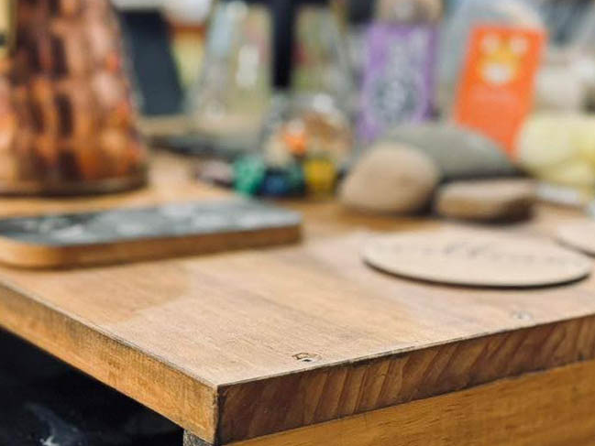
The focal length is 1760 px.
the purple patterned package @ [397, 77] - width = 4.8 cm
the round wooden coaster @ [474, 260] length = 11.9 cm
